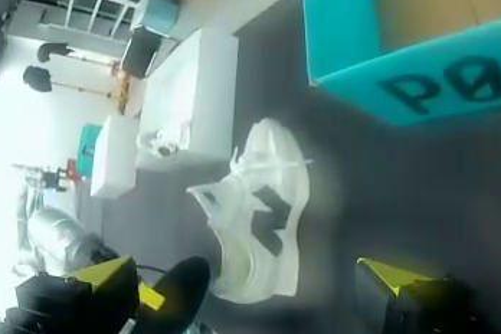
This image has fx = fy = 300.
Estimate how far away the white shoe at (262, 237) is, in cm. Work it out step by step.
True span ≈ 21.8 cm
Endpoints: (242, 152), (276, 292)
Span in the image = sqrt((276 - 242)^2 + (292 - 152)^2) = 144 px
Distance from the camera = focal length * true span / span in the image = 300 * 21.8 / 144 = 45.4 cm
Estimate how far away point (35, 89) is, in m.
3.69
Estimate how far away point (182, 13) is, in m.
3.40
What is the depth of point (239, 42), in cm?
68.2
